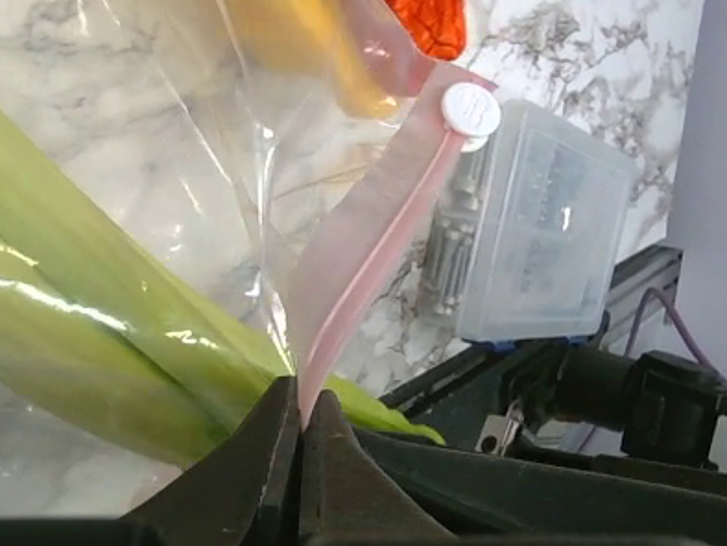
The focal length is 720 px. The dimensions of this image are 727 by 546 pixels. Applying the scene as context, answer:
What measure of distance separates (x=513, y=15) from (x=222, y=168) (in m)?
0.246

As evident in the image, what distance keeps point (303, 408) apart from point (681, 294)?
0.816 meters

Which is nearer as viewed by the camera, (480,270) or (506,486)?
(506,486)

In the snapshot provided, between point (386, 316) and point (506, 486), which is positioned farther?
point (386, 316)

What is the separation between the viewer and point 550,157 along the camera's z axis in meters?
0.435

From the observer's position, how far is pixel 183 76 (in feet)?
0.880

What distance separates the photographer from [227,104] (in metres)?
0.288

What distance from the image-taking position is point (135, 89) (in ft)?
0.832

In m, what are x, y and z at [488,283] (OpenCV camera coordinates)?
(0.069, 0.006, 0.409)

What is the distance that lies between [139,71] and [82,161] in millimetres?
39

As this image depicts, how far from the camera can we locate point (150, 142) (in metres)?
0.262

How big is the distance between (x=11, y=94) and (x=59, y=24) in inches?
1.09

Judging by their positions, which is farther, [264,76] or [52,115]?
[264,76]

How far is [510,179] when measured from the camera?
401mm

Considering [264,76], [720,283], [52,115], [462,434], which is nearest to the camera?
[52,115]

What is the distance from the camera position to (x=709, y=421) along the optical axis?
1.701 ft

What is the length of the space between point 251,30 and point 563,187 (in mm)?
263

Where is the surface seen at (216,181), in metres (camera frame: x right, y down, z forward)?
(-0.059, -0.036, 0.291)

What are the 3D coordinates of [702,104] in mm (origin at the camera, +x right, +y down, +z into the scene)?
(356, -177, 783)

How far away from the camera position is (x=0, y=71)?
0.706 feet

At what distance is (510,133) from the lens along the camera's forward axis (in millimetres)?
399

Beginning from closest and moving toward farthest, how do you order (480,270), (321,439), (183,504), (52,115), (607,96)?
1. (183,504)
2. (321,439)
3. (52,115)
4. (480,270)
5. (607,96)

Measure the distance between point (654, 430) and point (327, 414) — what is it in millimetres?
493
